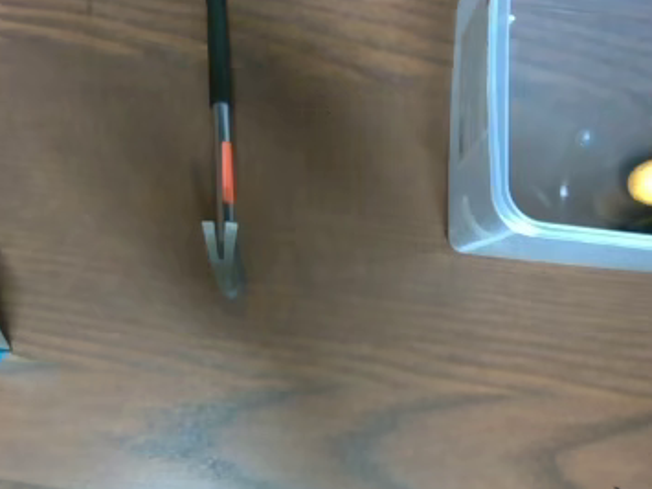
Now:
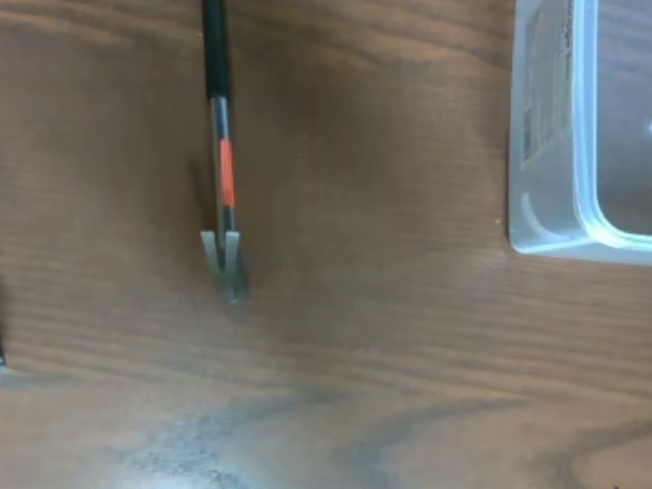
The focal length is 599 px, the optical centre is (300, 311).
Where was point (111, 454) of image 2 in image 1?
[110, 440]
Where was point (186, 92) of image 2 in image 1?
[190, 100]
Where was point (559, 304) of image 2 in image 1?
[542, 303]
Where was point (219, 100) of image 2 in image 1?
[221, 106]
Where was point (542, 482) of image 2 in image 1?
[527, 475]
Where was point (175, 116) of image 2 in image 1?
[179, 122]
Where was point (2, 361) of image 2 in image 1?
[9, 347]
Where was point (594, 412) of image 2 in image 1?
[577, 408]
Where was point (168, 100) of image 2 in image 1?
[173, 107]
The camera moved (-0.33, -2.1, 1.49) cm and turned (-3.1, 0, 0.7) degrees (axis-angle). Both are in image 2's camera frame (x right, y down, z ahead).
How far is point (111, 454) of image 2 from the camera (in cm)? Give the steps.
In image 1: (110, 440)
Lens distortion: small
Without the rotation = (110, 440) rotated by (3.1, 0, -0.7) degrees = (113, 409)
Disparity in y = 409 − 454 = -45 px
Pixels from centre = 409 − 311 = 98 px
Depth = (focal length × move down − pixels from centre × move ahead) / disparity = (599 × (-2.1) − 98 × 1.49) / (-45) = (-1257.9 − 146.02) / (-45) = -1403.92 / (-45) = 31.2 cm
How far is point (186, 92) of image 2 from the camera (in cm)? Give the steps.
In image 1: (190, 100)
Lens distortion: small
Without the rotation = (190, 100) rotated by (3.1, 0, -0.7) degrees = (185, 64)
Disparity in y = 64 − 92 = -28 px
Pixels from centre = 64 − 311 = -247 px
Depth = (focal length × move down − pixels from centre × move ahead) / disparity = (599 × (-2.1) − (-247) × 1.49) / (-28) = (-1257.9 − (-368.03)) / (-28) = -889.87 / (-28) = 31.8 cm
